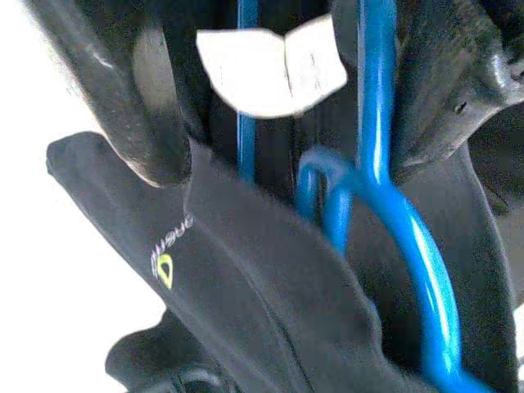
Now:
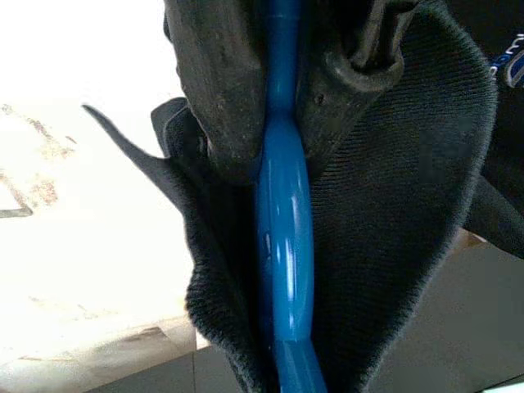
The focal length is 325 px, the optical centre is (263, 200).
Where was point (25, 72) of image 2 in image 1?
out of view
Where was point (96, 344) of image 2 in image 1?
out of view
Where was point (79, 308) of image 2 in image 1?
out of view
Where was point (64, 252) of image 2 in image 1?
[26, 373]
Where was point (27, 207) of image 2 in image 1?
out of view
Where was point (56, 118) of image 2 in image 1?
out of view
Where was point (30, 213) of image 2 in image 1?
out of view
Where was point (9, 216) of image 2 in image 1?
out of view
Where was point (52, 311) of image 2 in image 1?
out of view
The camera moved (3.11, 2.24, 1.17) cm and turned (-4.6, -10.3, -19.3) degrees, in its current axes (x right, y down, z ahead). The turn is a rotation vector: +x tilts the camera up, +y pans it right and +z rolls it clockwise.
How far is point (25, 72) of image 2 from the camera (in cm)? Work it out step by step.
In image 1: out of view, so can't triangulate
Depth ≈ 70.1 cm
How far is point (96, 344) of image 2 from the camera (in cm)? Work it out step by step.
In image 1: out of view, so can't triangulate
Depth ≈ 114.1 cm
